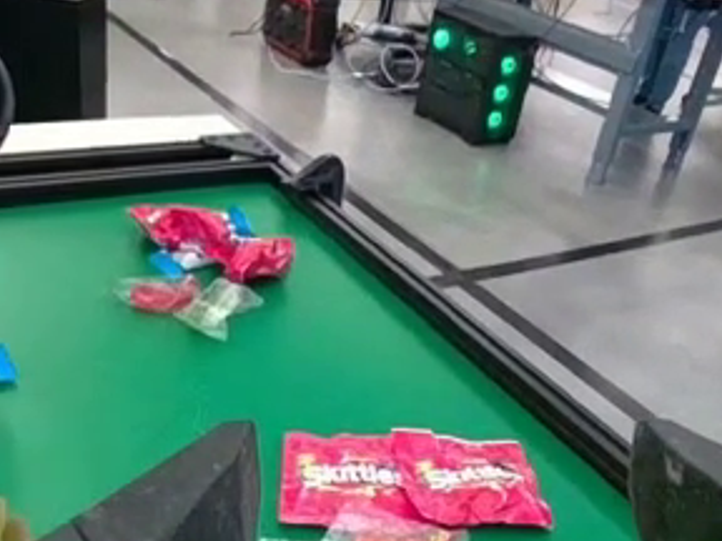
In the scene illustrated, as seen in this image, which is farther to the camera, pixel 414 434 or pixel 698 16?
pixel 698 16

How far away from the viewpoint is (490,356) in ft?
1.84

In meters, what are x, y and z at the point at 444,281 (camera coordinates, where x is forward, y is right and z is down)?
(2.448, 0.252, 0.036)

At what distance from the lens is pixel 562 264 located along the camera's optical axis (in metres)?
2.67

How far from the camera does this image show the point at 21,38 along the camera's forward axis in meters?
2.45

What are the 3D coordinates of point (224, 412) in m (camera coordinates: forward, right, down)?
(0.484, -0.082, 0.085)

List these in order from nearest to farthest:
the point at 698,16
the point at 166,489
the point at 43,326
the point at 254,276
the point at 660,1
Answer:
the point at 166,489
the point at 43,326
the point at 254,276
the point at 660,1
the point at 698,16

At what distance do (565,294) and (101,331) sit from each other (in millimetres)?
2106

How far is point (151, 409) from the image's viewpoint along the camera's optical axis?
1.556ft

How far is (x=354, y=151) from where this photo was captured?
3268 millimetres

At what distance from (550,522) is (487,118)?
10.428ft

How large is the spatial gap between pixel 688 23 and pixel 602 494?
3357 millimetres

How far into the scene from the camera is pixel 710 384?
2.17 m

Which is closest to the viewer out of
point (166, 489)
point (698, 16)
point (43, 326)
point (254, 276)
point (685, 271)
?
point (166, 489)

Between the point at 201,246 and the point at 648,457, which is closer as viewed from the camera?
the point at 648,457

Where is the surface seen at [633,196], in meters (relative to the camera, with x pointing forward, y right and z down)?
(3.283, 1.093, -0.293)

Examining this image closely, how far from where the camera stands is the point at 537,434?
0.51 m

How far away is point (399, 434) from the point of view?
18.77 inches

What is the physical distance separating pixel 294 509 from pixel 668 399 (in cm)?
186.8

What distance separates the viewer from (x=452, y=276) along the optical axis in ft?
8.11

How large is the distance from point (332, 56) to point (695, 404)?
281.4 centimetres

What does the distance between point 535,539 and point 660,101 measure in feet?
11.31

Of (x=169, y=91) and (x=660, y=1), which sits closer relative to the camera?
(x=660, y=1)
